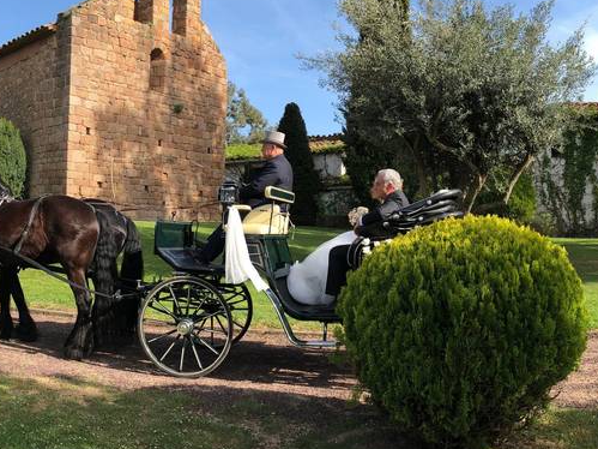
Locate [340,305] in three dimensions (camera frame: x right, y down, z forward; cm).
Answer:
(27, 52, 432)

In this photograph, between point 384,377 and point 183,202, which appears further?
point 183,202

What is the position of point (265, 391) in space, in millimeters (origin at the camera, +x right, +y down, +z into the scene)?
(-284, 1379, 5519)

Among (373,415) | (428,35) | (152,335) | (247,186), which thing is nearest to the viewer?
(373,415)

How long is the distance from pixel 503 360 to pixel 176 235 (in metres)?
3.93

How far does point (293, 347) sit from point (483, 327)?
4105mm

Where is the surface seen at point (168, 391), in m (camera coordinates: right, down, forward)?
(-1.09, 1.38, 5.47)

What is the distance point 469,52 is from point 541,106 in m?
1.89

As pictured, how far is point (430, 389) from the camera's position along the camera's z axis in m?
3.78

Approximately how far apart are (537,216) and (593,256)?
686cm

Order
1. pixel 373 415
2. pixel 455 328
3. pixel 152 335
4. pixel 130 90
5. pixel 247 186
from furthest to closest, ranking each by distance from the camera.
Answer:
1. pixel 130 90
2. pixel 152 335
3. pixel 247 186
4. pixel 373 415
5. pixel 455 328

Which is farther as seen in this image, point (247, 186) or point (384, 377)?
point (247, 186)

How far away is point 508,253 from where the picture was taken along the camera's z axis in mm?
3864

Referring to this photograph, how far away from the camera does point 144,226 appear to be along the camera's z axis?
741 inches

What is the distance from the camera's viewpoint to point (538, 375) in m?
3.81

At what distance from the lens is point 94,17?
1891 cm

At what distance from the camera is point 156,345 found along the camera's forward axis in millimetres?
7492

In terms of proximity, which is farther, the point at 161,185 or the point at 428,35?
the point at 161,185

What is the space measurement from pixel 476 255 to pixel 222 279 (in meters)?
3.15

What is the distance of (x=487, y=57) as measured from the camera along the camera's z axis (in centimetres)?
1363

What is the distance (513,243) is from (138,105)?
18.0m

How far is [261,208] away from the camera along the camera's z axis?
20.1 ft

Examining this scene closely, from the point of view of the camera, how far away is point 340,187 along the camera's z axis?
1065 inches
